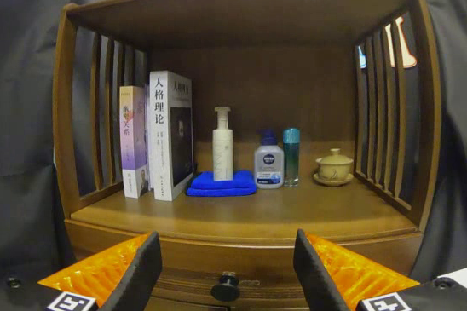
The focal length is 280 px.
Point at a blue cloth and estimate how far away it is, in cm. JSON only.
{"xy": [241, 186], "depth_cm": 52.0}
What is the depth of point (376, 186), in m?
0.48
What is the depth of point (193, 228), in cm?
37.2
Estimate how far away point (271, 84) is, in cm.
66.7
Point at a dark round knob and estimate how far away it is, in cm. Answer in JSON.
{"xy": [226, 290], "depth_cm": 29.6}
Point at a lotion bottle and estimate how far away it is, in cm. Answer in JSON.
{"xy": [222, 135], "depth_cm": 58.1}
